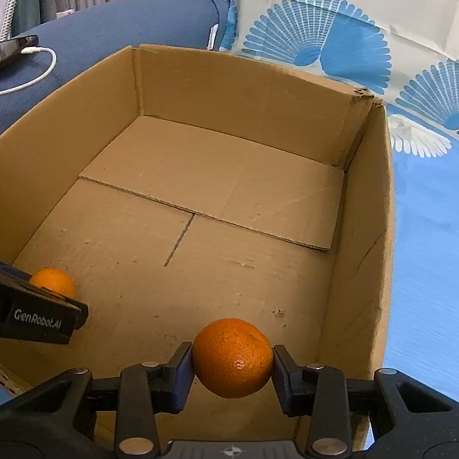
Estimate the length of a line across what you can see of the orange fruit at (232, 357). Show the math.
Actual span ≈ 3.3 cm
Edge pixels: (232, 318), (232, 397)
Span in pixels = 397 - 318 = 79 px
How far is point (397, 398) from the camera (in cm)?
7.3
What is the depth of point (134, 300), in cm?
24.7
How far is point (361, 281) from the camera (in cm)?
18.0
